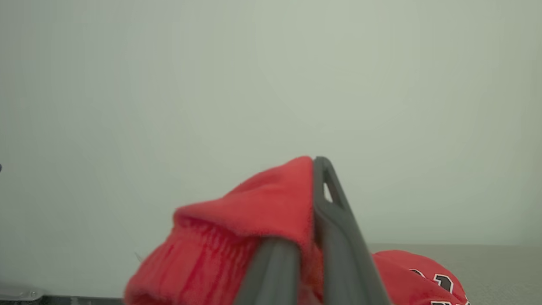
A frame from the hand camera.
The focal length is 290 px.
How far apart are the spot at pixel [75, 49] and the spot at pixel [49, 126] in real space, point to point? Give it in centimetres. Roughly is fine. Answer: 23 centimetres or so.
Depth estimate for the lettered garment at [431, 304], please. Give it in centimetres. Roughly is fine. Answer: Roughly 30 centimetres from the viewpoint.
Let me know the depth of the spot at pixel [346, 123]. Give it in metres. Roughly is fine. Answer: Roughly 0.81 metres.
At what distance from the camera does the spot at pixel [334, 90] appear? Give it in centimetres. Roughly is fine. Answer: Roughly 80 centimetres.
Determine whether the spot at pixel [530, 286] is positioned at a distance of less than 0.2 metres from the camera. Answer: no
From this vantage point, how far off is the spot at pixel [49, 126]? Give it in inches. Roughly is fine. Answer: Roughly 34 inches.
